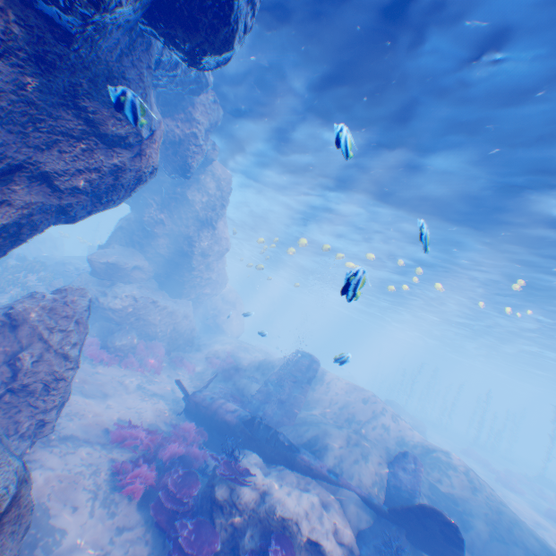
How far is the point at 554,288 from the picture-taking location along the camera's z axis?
637 inches

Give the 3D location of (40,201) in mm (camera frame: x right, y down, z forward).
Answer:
(-4758, -1542, 5732)

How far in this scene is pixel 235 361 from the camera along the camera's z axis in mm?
21408

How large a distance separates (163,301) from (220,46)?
15.0 m

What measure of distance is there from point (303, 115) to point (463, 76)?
546 cm

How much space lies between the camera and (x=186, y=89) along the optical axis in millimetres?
10386

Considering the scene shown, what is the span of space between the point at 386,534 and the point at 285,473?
3138 mm

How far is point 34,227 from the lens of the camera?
6098 millimetres

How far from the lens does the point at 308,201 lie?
60.9ft

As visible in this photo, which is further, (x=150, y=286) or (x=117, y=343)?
(x=150, y=286)

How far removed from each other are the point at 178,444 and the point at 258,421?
319 cm

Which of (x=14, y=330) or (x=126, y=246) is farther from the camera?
(x=126, y=246)

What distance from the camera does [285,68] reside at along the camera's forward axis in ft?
31.5

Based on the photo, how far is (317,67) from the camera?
9063mm

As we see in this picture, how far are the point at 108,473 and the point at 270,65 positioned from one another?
13641 millimetres

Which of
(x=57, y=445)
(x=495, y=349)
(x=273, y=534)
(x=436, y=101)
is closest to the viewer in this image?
(x=273, y=534)

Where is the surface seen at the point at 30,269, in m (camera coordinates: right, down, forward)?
(-16.08, -0.52, 18.57)

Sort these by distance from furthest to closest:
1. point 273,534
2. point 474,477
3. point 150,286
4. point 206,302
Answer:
1. point 206,302
2. point 150,286
3. point 474,477
4. point 273,534

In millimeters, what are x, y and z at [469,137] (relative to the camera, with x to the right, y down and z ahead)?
(6123, -4489, 9208)

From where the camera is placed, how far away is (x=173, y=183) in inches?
693

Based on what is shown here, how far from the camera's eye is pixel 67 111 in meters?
5.35

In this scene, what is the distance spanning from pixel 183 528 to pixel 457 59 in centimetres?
1349

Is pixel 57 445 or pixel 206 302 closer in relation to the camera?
pixel 57 445
